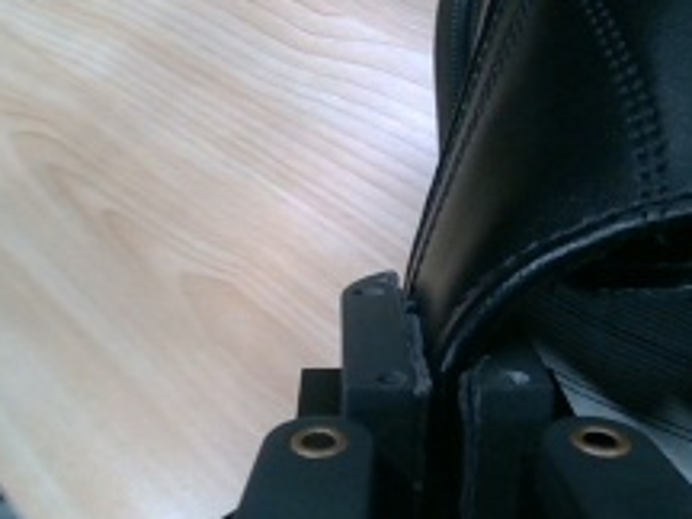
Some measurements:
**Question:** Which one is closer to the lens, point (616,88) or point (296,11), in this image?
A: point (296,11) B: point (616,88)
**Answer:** B: point (616,88)

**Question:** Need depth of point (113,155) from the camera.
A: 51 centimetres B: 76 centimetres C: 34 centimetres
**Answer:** C: 34 centimetres

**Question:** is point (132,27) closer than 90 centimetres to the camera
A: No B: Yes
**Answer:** B: Yes

